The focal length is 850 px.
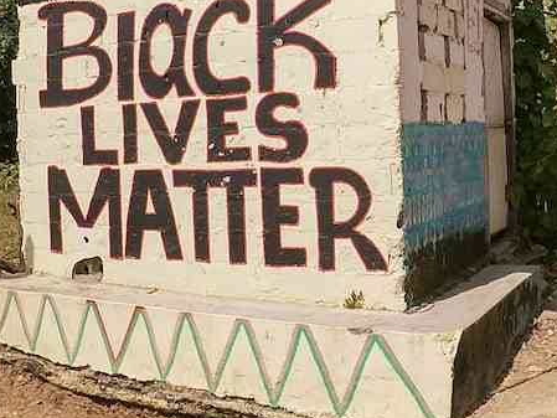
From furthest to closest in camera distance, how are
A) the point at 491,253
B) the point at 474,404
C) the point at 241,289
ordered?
the point at 491,253 > the point at 241,289 > the point at 474,404

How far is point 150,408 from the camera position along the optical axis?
218 inches

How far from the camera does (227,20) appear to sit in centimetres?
534

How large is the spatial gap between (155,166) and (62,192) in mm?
915

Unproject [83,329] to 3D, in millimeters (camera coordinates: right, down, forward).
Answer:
(-1224, 754, 5763)

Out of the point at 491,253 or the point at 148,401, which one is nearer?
the point at 148,401

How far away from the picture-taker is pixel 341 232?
16.4ft

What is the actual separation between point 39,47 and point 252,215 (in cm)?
221

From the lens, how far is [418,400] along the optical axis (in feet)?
14.4

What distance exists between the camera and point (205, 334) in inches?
203

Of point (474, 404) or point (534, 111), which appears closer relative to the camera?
point (474, 404)

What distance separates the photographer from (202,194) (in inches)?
219

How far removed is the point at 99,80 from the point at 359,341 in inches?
106

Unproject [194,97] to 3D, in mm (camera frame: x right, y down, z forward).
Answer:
(-532, -717, 5517)

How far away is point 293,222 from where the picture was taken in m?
5.16

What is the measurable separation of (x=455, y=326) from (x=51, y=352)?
2895 mm

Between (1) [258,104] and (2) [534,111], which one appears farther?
(2) [534,111]

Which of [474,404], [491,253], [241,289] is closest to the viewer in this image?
[474,404]

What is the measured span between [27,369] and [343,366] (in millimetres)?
2630

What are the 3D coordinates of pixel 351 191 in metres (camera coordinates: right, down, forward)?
(0.43, -0.10, 4.93)

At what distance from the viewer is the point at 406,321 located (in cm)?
465

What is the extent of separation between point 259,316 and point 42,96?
2.55 m

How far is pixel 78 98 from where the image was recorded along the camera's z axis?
6121 mm
